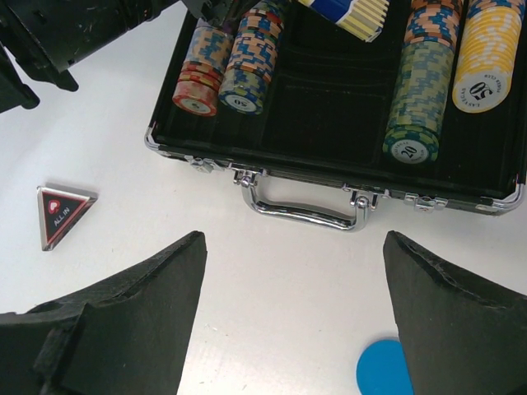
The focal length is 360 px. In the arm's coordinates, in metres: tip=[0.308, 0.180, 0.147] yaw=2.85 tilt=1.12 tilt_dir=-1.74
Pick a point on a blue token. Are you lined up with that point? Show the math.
Blue token: pixel (381, 370)
Spot straight below the gripper: (339, 254)
Error right in the picture ≈ 0.031 m
Error up in the picture ≈ -0.085 m
Picture right, in the arm's axes = (cos(yaw), sin(yaw)) = (cos(2.85), sin(2.85)) = (-0.958, 0.287)
Picture up, in the arm's axes = (-sin(yaw), cos(yaw)) = (-0.287, -0.958)
Move = error right × picture right + error up × picture up = 0.031 × (-0.958, 0.287) + (-0.085) × (-0.287, -0.958) = (-0.005, 0.090) m
Target = tip + move = (0.308, 0.180) + (-0.005, 0.090) = (0.303, 0.270) m
Distance to move = √((-0.005)² + 0.090²) = 0.090 m
Lined up (within 0.02 m)? 0.090 ≥ 0.02, so no
